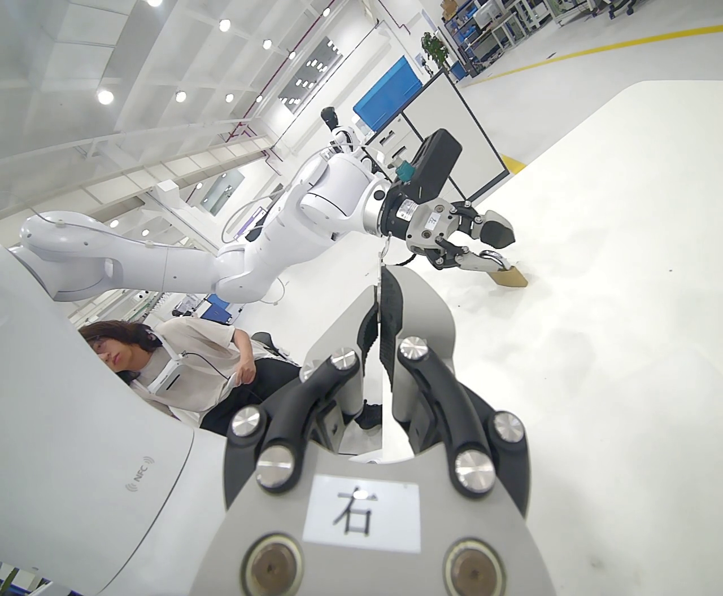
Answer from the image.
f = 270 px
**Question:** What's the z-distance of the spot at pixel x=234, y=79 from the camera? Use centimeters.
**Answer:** 463.6 centimeters

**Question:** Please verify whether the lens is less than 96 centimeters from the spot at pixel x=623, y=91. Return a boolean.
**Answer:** true

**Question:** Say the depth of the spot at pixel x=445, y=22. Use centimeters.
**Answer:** 420.6 centimeters

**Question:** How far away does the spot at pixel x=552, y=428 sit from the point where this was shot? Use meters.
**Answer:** 0.209 meters

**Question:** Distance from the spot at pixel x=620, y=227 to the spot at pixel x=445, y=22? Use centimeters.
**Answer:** 582.3 centimeters

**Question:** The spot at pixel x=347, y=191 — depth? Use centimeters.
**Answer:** 36.9 centimeters

